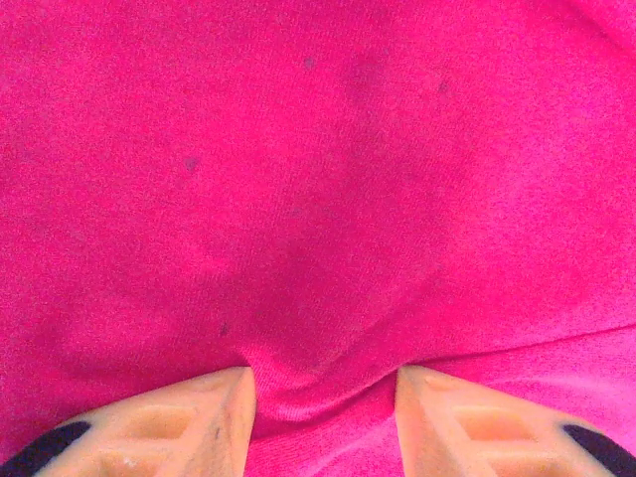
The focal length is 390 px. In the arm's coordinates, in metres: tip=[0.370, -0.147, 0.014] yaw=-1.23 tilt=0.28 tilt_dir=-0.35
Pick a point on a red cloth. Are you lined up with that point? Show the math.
Red cloth: at (325, 194)
Spot straight below the gripper: (322, 360)
Error right in the picture ≈ -0.002 m
Error up in the picture ≈ 0.043 m
Picture right, in the arm's axes = (cos(yaw), sin(yaw)) = (cos(-1.23), sin(-1.23)) = (0.334, -0.942)
Picture up, in the arm's axes = (-sin(yaw), cos(yaw)) = (0.942, 0.334)
Move = error right · picture right + error up · picture up = -0.002 · (0.334, -0.942) + 0.043 · (0.942, 0.334) = (0.040, 0.016) m
Goal = tip + move = (0.370, -0.147) + (0.040, 0.016) = (0.410, -0.131) m
Length of the move = √(0.040² + 0.016²) = 0.043 m
Lined up (within 0.02 m)? 0.043 ≥ 0.02, so no
